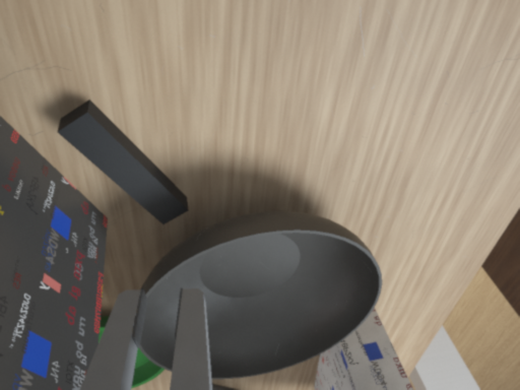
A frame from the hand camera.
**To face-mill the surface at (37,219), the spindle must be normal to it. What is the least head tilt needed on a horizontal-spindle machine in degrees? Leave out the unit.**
0

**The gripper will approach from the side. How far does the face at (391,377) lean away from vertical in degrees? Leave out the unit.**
0

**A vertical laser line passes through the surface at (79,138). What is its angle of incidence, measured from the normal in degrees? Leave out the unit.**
0

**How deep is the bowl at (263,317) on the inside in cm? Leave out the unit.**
3.5

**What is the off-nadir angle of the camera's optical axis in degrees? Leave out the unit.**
44

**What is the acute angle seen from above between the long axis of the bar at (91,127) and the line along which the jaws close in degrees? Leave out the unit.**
62

